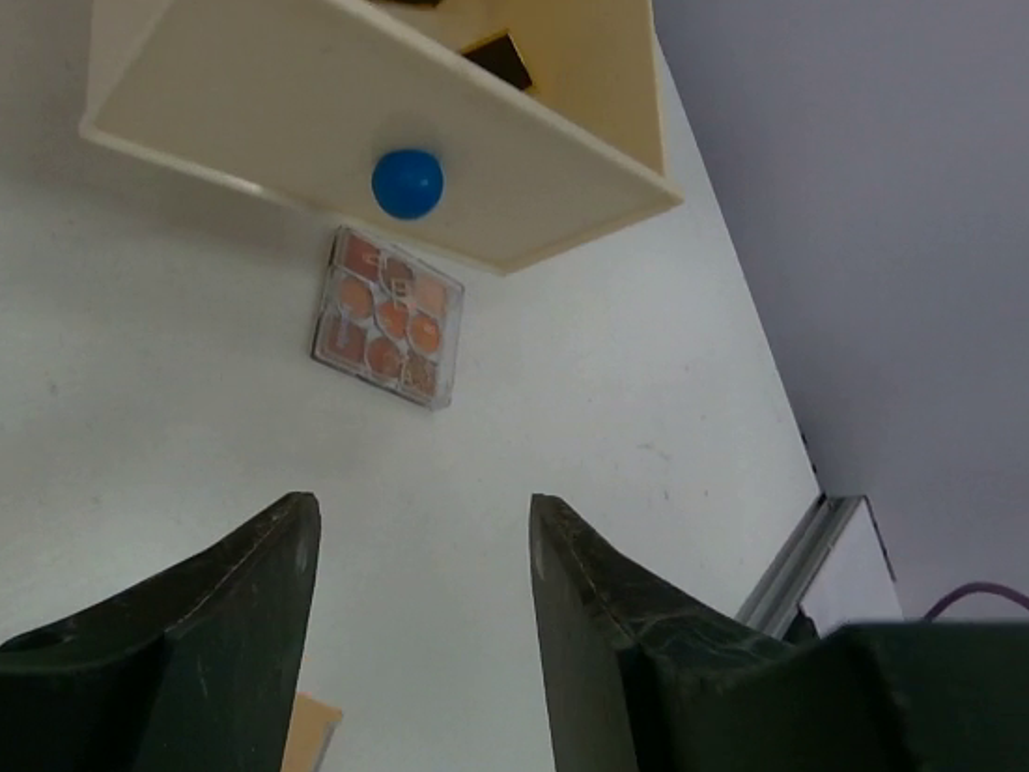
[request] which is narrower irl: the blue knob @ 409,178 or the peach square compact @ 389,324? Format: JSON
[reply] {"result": "blue knob"}
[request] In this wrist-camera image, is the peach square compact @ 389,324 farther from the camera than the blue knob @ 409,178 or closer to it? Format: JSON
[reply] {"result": "farther"}
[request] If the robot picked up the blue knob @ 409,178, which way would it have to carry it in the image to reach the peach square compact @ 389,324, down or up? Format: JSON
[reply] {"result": "down"}
